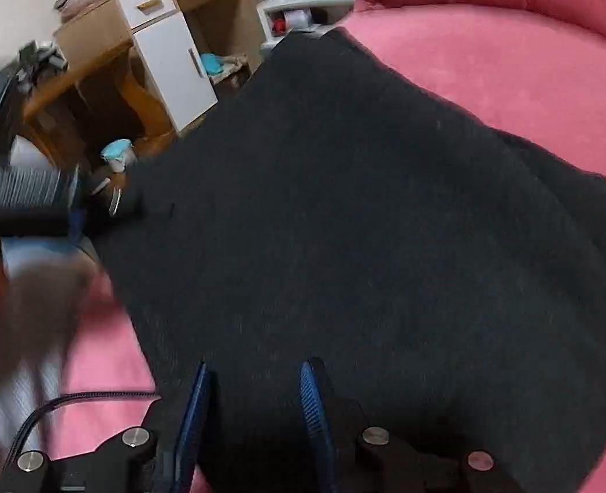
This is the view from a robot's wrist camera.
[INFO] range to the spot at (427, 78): 16.0 inches
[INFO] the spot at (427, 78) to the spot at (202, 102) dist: 50.7 inches
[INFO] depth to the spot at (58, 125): 37.0 inches
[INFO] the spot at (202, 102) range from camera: 57.4 inches
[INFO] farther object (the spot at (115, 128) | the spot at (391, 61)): the spot at (115, 128)
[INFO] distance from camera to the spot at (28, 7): 35.0 inches
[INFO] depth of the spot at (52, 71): 36.0 inches
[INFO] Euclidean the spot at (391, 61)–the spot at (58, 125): 42.3 inches
